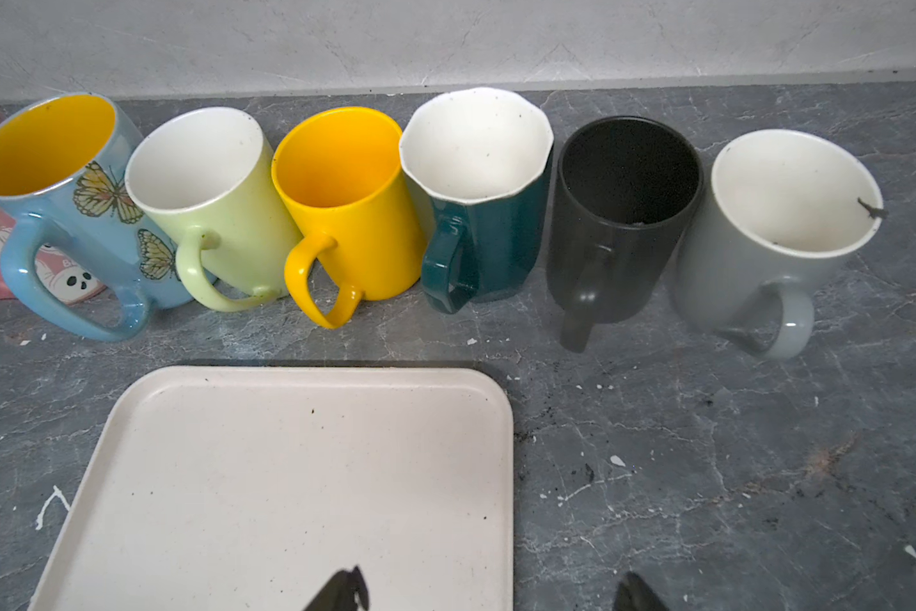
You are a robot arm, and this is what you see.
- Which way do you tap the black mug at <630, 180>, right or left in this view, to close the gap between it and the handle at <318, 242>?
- left
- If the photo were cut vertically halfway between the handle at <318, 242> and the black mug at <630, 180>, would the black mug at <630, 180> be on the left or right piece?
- right
